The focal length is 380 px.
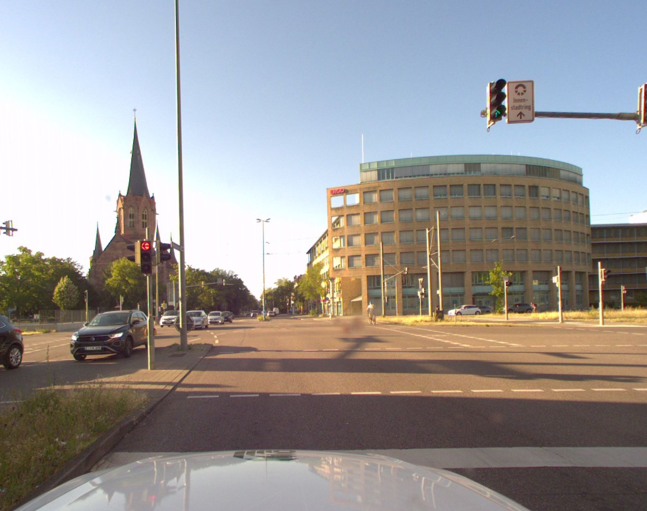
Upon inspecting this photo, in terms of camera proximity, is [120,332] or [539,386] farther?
[120,332]

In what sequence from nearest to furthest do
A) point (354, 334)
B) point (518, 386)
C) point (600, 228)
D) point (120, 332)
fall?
point (518, 386), point (120, 332), point (354, 334), point (600, 228)

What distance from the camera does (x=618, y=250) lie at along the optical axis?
87.7 meters

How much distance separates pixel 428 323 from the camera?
28.1 m

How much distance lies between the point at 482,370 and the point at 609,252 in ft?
309

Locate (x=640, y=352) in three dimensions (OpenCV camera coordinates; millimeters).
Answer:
(8921, 2857, 12404)

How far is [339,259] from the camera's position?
79467 mm

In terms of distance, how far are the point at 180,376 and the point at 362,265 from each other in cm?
5947

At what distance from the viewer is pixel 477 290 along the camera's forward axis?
219ft

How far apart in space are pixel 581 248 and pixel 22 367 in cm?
8572

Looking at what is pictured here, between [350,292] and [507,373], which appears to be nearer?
[507,373]

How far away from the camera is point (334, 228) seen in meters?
68.4

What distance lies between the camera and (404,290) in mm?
65967

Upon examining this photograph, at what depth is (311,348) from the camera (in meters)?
12.9

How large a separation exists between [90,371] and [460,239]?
211 feet

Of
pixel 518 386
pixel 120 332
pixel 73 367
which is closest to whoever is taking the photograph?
pixel 518 386

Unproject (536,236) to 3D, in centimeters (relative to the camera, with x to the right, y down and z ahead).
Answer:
(3418, -259, 7093)

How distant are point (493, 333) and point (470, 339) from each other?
11.2 feet

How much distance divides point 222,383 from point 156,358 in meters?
4.65

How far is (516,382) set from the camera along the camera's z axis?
25.0ft

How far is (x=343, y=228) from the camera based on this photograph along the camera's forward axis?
223 feet

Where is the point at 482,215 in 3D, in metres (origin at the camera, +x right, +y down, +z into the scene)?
(24.72, -5.78, 68.24)
